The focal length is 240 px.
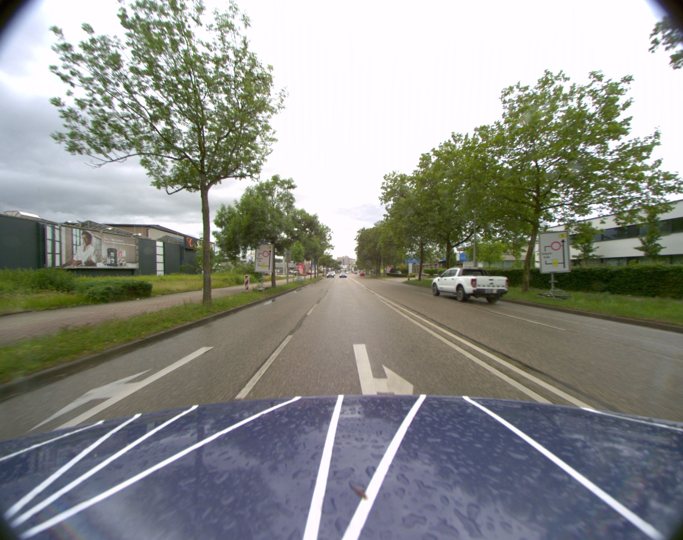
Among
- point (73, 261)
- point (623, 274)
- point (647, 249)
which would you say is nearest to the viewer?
point (623, 274)

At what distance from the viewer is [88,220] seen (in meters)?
26.4

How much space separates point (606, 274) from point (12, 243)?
37.3m

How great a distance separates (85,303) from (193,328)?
7.53m

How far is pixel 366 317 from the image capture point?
28.6 ft

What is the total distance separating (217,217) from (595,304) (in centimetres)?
2255

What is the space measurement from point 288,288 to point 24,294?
547 inches

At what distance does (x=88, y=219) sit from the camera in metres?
26.4

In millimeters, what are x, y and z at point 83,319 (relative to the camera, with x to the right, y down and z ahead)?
(-8859, 1690, 8323)

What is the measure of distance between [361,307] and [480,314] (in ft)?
15.8

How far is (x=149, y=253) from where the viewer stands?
2768 centimetres

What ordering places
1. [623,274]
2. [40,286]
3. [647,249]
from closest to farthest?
[40,286]
[623,274]
[647,249]

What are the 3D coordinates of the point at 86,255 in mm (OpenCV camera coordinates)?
(-21411, -1185, 20413)

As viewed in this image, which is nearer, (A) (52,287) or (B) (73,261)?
(A) (52,287)

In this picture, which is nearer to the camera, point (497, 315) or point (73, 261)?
point (497, 315)

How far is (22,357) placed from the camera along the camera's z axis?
422cm

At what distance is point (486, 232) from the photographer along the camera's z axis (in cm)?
2296

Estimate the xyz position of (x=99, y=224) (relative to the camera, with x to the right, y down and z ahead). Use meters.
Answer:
(-24.33, -4.55, 24.47)

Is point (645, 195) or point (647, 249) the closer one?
point (645, 195)

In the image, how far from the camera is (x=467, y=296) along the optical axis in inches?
467

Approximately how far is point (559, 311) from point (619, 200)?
7928 millimetres

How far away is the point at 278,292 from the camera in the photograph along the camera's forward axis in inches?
701

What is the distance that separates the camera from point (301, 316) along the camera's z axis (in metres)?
9.22
